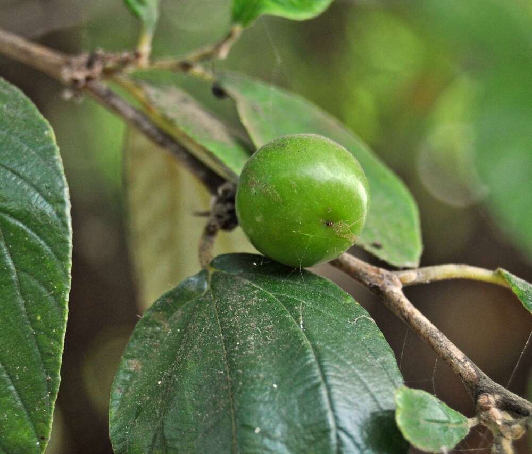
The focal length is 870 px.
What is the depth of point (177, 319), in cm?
12.0
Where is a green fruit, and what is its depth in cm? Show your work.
Pixel: (302, 200)
Endpoints: (239, 222), (365, 175)
Span in pixels = sqrt((365 - 239)^2 + (222 - 175)^2) = 134 px
Physical span ≈ 1.8 cm
Distance = focal length * physical span / span in pixels = 870 * 1.8 / 134 = 11.7 cm
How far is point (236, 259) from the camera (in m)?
0.126
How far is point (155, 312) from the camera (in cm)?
12.1
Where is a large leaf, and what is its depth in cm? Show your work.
Pixel: (384, 184)
Endpoints: (228, 74), (421, 245)
Span in pixels = sqrt((421 - 228)^2 + (245 - 74)^2) = 258 px
Physical span ≈ 4.6 cm
Distance = focal length * physical span / span in pixels = 870 * 4.6 / 258 = 15.5 cm
